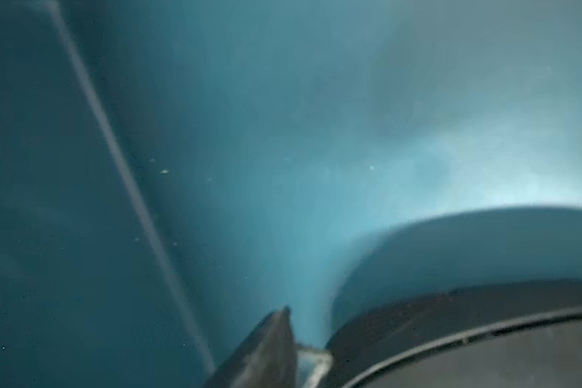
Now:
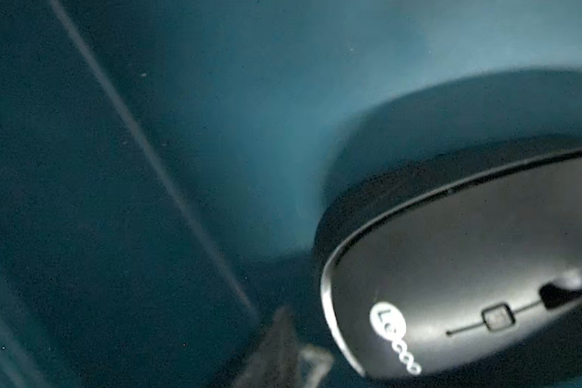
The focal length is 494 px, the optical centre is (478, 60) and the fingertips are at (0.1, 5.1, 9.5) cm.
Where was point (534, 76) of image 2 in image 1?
[561, 215]
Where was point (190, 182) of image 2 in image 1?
[197, 286]
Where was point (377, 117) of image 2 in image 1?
[393, 239]
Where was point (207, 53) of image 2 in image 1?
[235, 162]
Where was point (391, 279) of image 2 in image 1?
out of view
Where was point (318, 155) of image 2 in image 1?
[329, 273]
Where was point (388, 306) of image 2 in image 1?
out of view
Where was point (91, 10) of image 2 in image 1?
[124, 104]
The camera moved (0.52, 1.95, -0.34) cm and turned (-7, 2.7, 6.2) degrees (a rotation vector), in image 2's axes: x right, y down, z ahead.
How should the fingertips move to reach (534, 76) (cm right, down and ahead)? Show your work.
Same point in image 1: (561, 215)
Lens distortion: small, but non-square pixels can throw off triangulation
Depth by eye: about 12.4 cm
Right of the camera = (x - centre x) * depth / focal length = (534 - 478) * 12.4 / 494 = 1.4 cm
Down from the camera = (y - centre y) * depth / focal length = (76 - 60) * 12.4 / 494 = 0.4 cm
Offset = (right, down, depth) - fingertips = (1.4, 0.4, 12.4) - (0.1, 5.1, 9.5) = (1.3, -4.7, 2.9) cm
Between the fingers? no
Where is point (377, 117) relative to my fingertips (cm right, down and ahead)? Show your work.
Same point in image 1: (393, 239)
Lens distortion: small, but non-square pixels can throw off triangulation
Depth by eye: about 13.9 cm
Right of the camera = (x - centre x) * depth / focal length = (377 - 478) * 13.9 / 494 = -2.8 cm
Down from the camera = (y - centre y) * depth / focal length = (117 - 60) * 13.9 / 494 = 1.6 cm
Offset = (right, down, depth) - fingertips = (-2.8, 1.6, 13.9) - (0.1, 5.1, 9.5) = (-2.9, -3.5, 4.4) cm
Between the fingers? no
